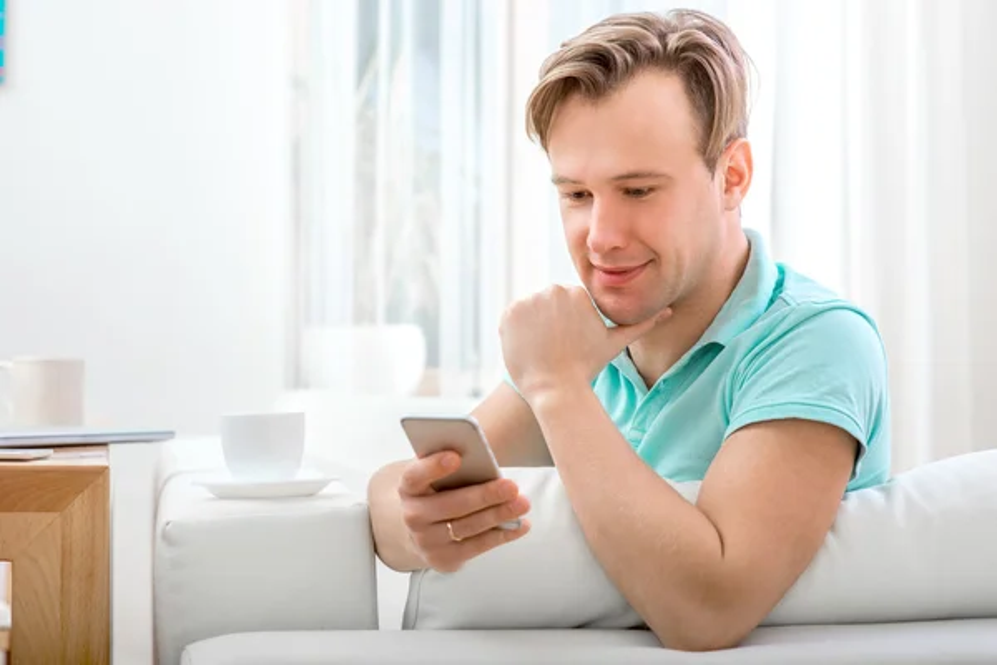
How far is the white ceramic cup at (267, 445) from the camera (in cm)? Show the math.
Edges: (221, 445), (303, 445)
Real size ≈ 8.2 cm
Size in pixels = 303 − 221 = 82 px
Focal length ≈ 1260 px
Depth = focal length × real size ÷ size in pixels = 1260 × 8.2 ÷ 82 = 126.0 cm
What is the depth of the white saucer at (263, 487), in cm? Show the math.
Edges: (197, 483), (332, 481)
Real size ≈ 12.8 cm
Size in pixels = √((332 − 197)² + (483 − 481)²) = 135 px
Depth = focal length × real size ÷ size in pixels = 1260 × 12.8 ÷ 135 = 119.5 cm
